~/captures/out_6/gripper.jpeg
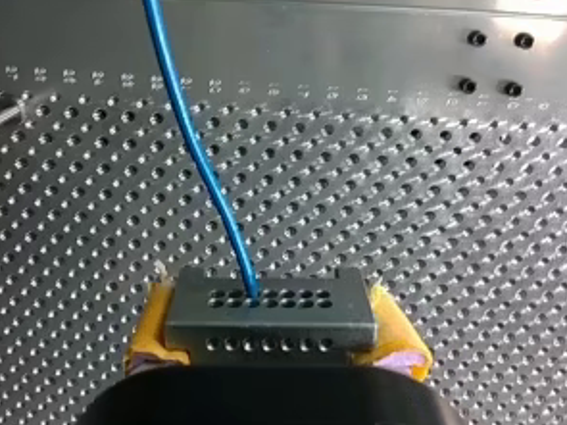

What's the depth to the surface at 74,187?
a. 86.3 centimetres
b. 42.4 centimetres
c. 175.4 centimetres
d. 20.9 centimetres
b

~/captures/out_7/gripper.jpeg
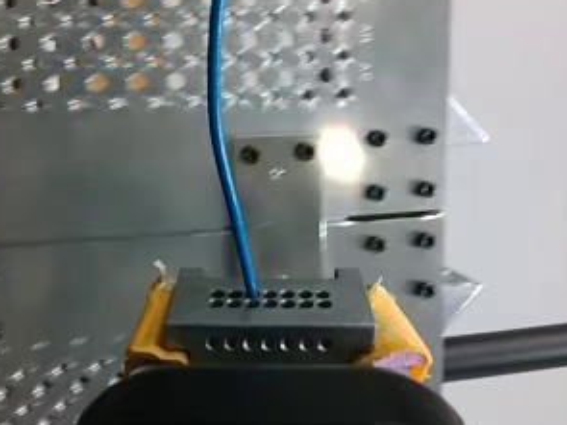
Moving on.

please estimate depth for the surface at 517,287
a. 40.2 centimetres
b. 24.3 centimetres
a

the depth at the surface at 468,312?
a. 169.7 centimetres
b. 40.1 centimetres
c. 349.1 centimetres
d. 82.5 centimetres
b

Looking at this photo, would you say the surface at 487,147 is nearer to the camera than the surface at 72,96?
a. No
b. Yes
a

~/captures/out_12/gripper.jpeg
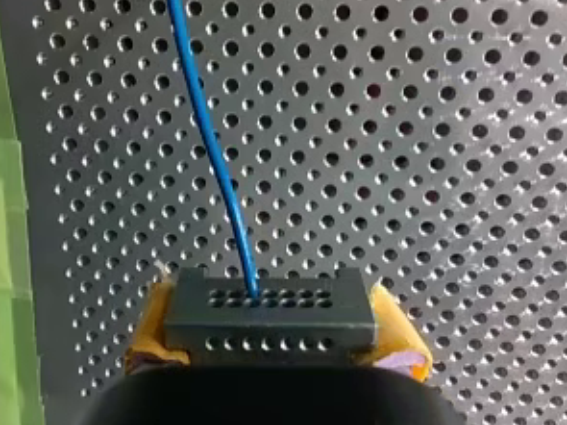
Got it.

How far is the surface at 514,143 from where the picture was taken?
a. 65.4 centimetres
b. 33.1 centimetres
b

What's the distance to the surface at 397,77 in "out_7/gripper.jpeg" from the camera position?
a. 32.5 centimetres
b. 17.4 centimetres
a

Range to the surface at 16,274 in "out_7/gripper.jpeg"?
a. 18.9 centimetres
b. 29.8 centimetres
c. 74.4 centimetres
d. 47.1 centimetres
b

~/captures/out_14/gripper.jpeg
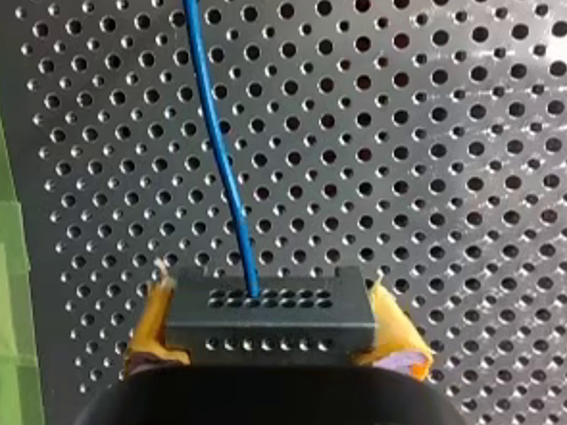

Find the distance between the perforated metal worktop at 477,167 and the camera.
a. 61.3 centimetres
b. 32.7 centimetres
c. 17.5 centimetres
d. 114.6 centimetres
b

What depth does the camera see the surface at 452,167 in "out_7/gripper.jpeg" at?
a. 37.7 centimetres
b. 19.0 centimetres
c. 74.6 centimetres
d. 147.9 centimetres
a

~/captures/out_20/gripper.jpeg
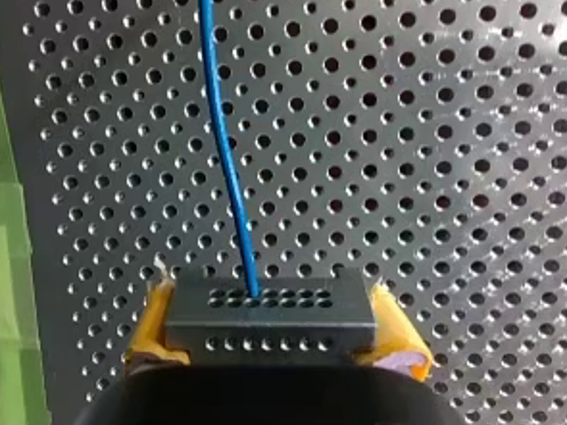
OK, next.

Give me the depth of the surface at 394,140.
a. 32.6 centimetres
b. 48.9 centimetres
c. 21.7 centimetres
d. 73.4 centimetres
a

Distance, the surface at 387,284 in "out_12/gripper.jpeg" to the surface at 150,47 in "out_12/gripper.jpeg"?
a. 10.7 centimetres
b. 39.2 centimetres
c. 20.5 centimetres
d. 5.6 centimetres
c

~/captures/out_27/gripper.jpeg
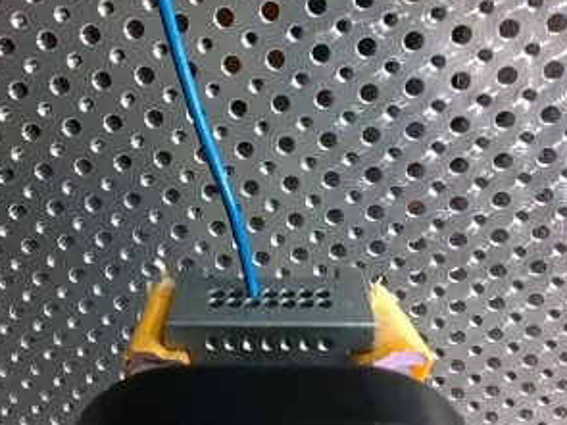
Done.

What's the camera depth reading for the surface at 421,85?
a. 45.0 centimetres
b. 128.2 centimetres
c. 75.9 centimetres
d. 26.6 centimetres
d

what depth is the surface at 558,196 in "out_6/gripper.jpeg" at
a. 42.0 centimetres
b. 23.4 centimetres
a

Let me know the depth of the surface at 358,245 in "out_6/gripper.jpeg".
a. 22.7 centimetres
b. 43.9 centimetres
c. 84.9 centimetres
b

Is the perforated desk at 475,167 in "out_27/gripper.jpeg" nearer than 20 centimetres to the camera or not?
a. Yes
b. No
b

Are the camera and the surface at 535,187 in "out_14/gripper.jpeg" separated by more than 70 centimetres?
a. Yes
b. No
b

